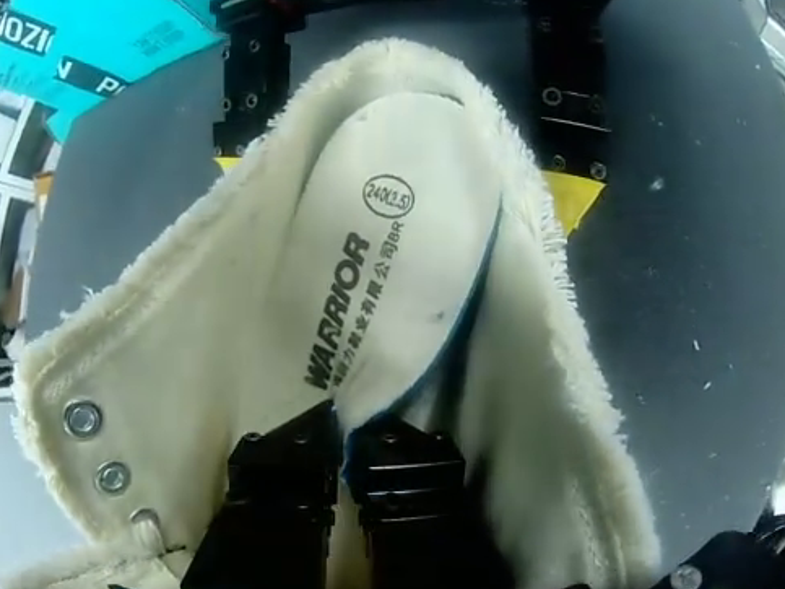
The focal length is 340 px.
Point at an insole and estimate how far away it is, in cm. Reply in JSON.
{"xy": [392, 230], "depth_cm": 9.5}
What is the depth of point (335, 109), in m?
0.10
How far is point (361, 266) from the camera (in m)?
0.10
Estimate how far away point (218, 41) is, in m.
0.18
